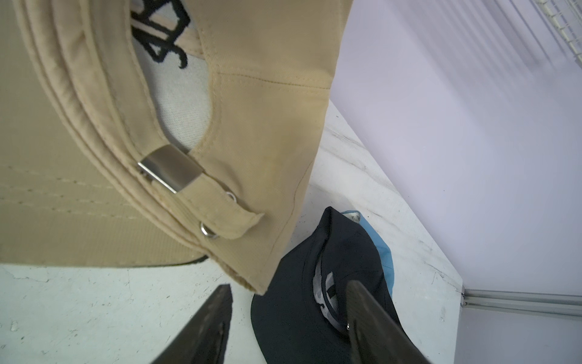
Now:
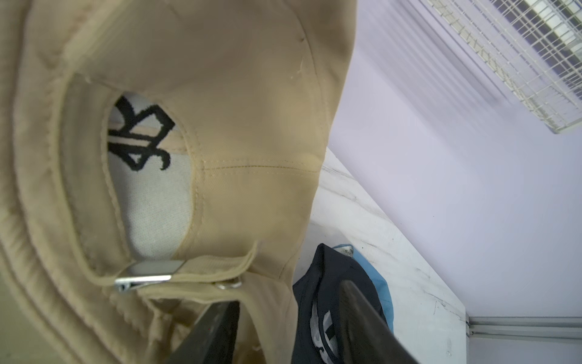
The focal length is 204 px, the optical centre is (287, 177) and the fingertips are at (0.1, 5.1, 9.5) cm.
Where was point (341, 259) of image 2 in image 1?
[348, 224]
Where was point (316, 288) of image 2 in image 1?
[320, 250]
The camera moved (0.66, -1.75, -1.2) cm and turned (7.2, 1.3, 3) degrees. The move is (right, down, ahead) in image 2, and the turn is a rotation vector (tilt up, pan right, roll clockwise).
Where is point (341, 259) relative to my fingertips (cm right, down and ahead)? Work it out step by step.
Same point in image 1: (348, 224)
Lens distortion: small, but non-square pixels can throw off triangulation
Depth ~ 30.5 cm
Right of the camera ~ 8.1 cm
Down from the camera ~ 11.5 cm
From the fingertips = (right, down, depth) - fingertips = (8.1, 11.5, 30.5) - (0.1, 5.1, 9.5) = (8.0, 6.4, 21.0) cm
Between the fingers? no
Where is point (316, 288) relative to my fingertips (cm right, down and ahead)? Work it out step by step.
Same point in image 1: (320, 250)
Lens distortion: small, but non-square pixels can throw off triangulation
Depth ~ 28.2 cm
Right of the camera ~ 4.0 cm
Down from the camera ~ 14.4 cm
From the fingertips = (right, down, depth) - fingertips = (4.0, 14.4, 28.2) - (0.1, 5.1, 9.5) = (3.9, 9.3, 18.7) cm
Between the fingers? no
